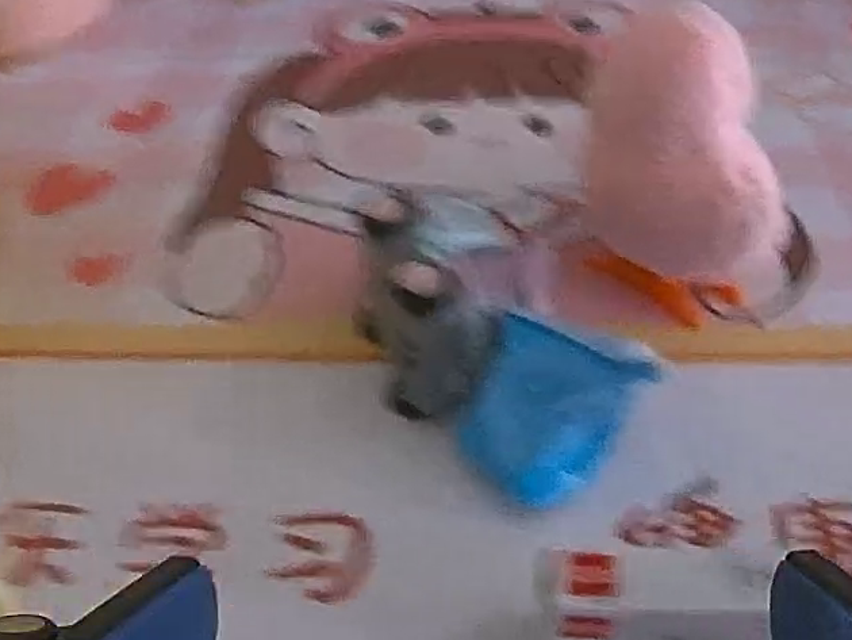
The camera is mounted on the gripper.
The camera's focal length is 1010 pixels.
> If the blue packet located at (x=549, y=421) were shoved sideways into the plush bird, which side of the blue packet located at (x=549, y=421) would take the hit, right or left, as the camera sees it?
right
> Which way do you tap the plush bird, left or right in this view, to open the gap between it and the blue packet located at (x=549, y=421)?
right
